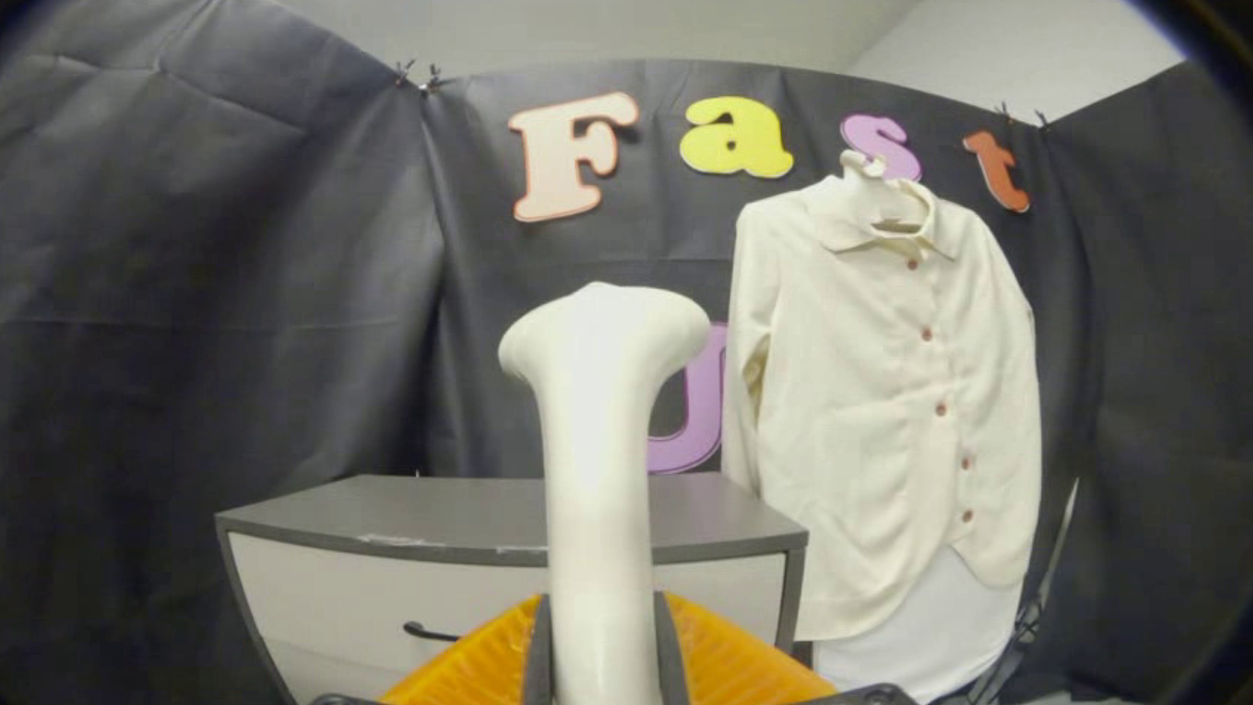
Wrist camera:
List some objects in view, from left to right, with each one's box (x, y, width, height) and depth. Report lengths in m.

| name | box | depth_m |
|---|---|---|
| gray drawer cabinet | [216, 472, 590, 233] | 0.342 |
| purple letter | [647, 323, 80, 151] | 0.877 |
| yellow letter a | [680, 96, 114, 82] | 0.856 |
| cream button-up shirt | [721, 153, 320, 488] | 0.484 |
| purple letter | [840, 114, 81, 67] | 0.854 |
| white clothes hanger | [840, 148, 89, 77] | 0.537 |

